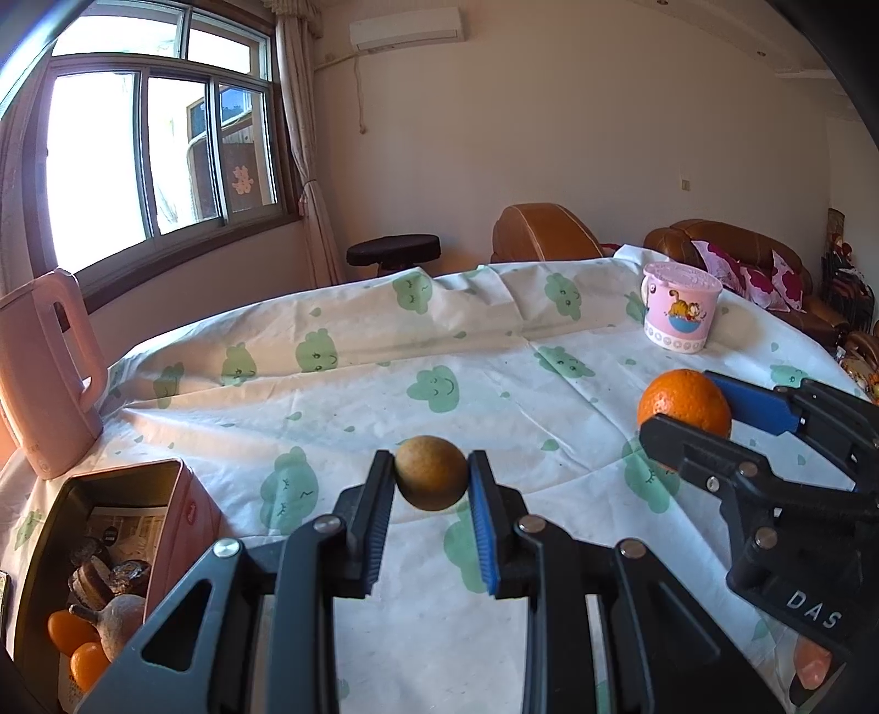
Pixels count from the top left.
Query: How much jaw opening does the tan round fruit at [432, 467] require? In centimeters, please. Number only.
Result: 2.3
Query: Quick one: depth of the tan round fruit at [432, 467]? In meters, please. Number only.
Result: 0.104
